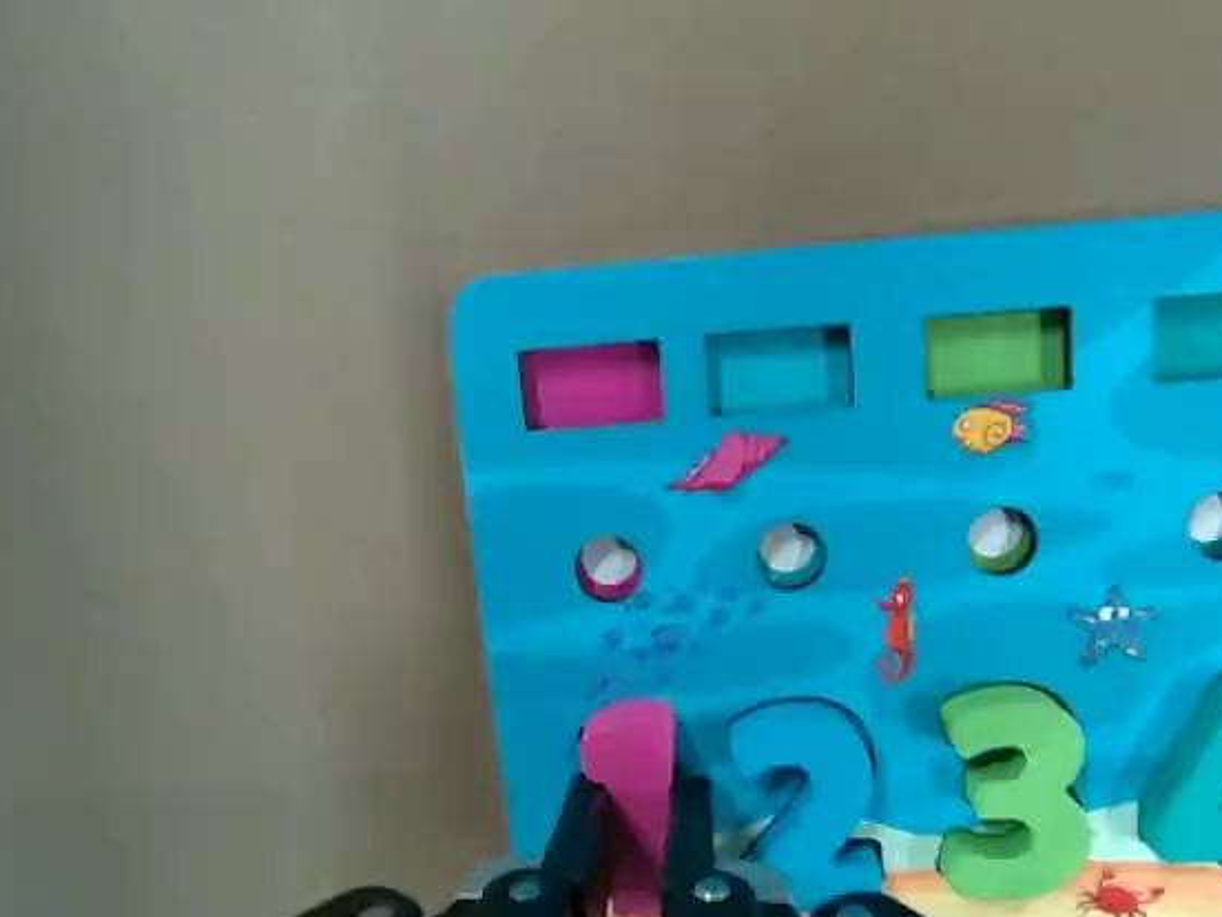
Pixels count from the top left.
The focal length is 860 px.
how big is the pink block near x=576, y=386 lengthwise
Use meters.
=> 0.03
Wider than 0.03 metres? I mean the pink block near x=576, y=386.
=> no
